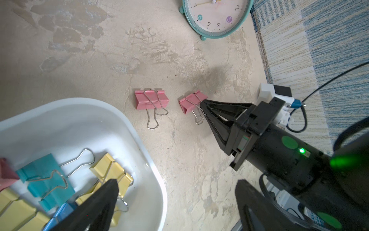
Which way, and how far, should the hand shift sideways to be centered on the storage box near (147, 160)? 3.4 centimetres left
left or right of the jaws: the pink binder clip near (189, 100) Right
